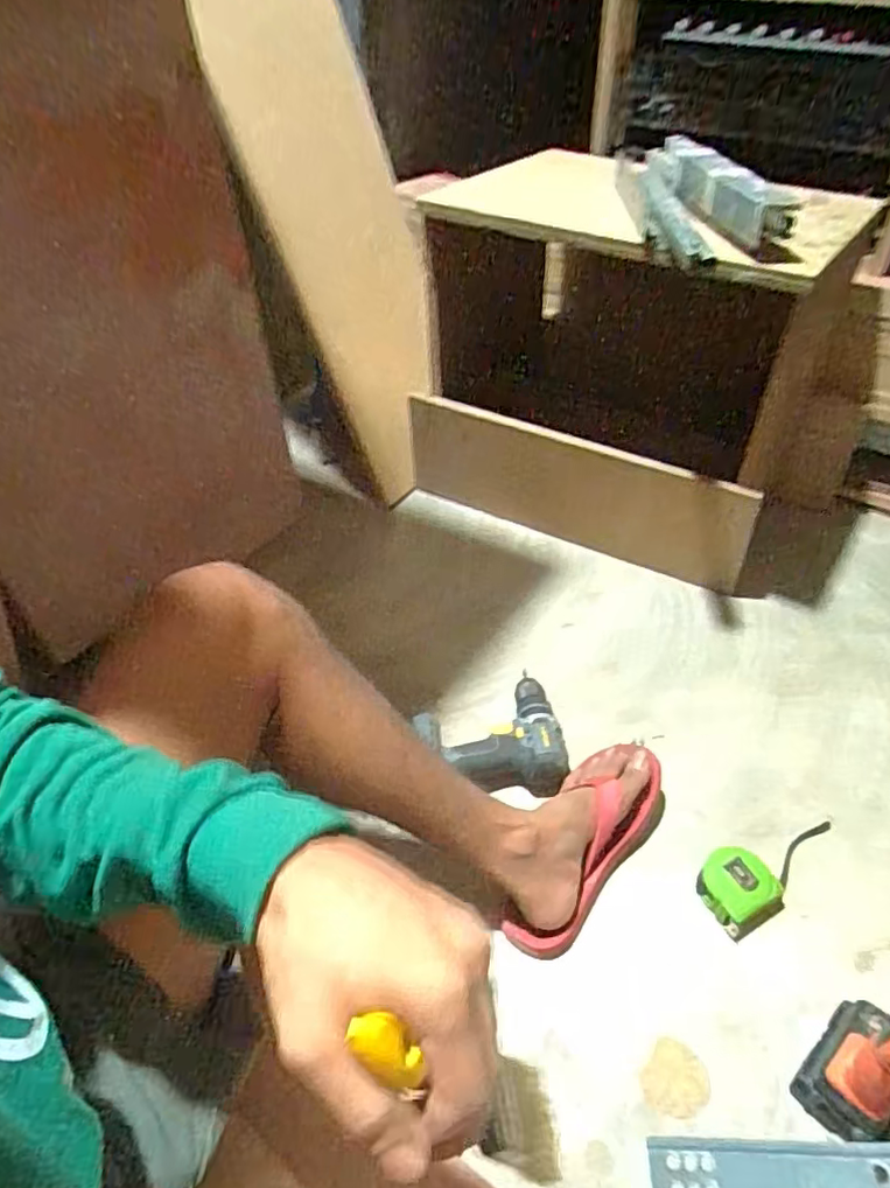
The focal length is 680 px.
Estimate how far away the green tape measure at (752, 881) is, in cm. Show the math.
Opposite edges: (707, 909), (830, 822)
Physical size: about 16.6 cm
Size in the image = sqrt((830 - 707)^2 + (909 - 822)^2) = 151 px
Depth = focal length * physical size / size in the image = 680 * 16.6 / 151 = 74.8 cm
